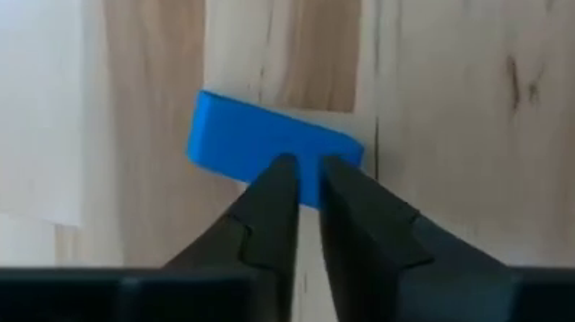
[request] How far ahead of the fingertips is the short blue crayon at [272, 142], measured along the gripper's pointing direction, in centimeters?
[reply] Roughly 1.3cm ahead of the tips.
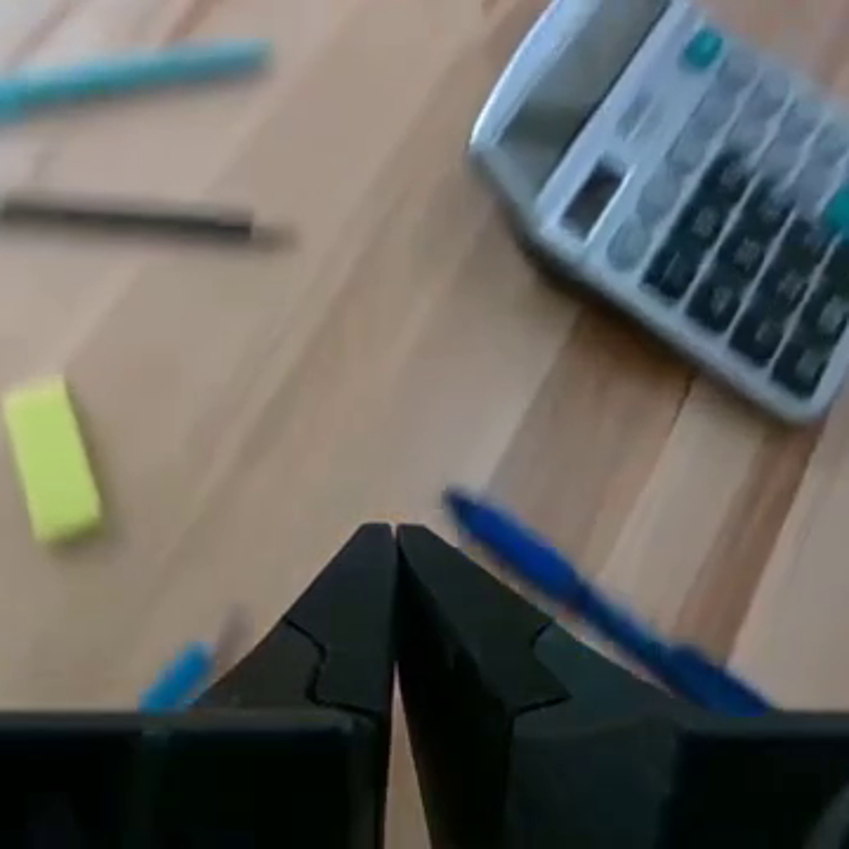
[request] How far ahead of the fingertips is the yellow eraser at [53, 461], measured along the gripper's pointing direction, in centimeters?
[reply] Roughly 11.9cm ahead of the tips.
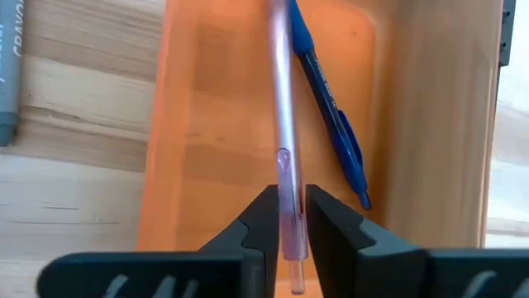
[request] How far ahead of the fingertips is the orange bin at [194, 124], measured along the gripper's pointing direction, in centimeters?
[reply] Roughly 3.5cm ahead of the tips.
